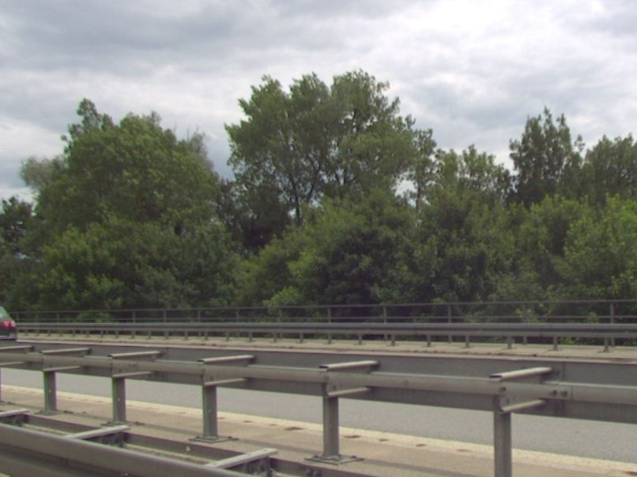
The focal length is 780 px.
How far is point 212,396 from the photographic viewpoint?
947cm

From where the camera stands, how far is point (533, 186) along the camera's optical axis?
50601 mm

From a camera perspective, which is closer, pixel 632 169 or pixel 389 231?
pixel 389 231

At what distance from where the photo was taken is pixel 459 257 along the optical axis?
32.0 meters

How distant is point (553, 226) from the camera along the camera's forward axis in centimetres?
3874

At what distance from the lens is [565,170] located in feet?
173

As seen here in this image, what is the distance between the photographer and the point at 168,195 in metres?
65.7

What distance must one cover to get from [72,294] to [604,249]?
38.7 meters

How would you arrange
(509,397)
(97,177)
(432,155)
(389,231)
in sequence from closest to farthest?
(509,397)
(389,231)
(97,177)
(432,155)

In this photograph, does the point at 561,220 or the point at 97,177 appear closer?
the point at 561,220

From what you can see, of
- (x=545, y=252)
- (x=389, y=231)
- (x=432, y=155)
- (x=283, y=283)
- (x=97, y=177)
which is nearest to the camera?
(x=545, y=252)

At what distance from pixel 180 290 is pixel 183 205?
9.46 metres

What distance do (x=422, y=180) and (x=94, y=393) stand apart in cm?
6228

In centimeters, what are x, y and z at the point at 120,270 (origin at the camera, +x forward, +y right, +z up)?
(5904, -1434, -237)

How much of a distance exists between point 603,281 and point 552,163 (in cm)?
2311

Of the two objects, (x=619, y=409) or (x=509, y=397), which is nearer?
(x=619, y=409)

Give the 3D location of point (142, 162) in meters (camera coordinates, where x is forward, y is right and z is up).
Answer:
(64.33, -13.69, 5.68)

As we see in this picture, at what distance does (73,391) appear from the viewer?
10.5m

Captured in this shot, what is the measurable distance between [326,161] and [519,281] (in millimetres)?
43696

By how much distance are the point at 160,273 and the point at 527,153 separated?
27.5 meters

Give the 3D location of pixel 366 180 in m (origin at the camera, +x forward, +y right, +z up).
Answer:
(70.46, 4.37, 5.03)

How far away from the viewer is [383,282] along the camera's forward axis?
34.8m

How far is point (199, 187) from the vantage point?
67818mm
